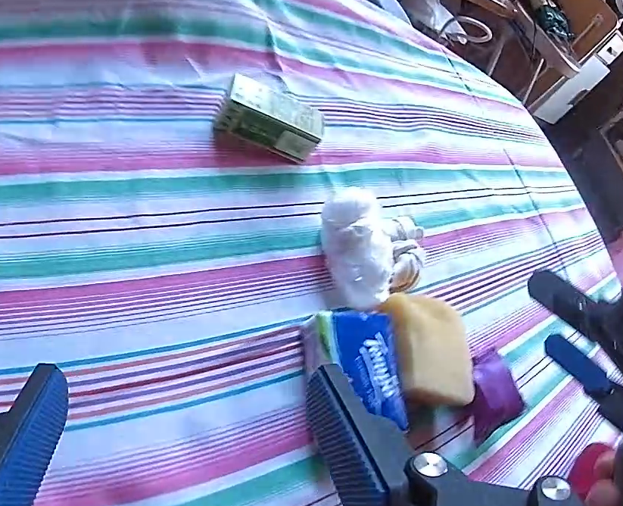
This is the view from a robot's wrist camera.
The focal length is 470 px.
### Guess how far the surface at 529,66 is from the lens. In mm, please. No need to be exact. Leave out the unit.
1747

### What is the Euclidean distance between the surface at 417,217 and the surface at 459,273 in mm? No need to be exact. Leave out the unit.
61

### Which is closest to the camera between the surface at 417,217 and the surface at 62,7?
surface at 62,7

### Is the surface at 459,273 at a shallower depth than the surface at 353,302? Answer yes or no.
No.

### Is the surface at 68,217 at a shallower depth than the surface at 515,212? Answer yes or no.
Yes.

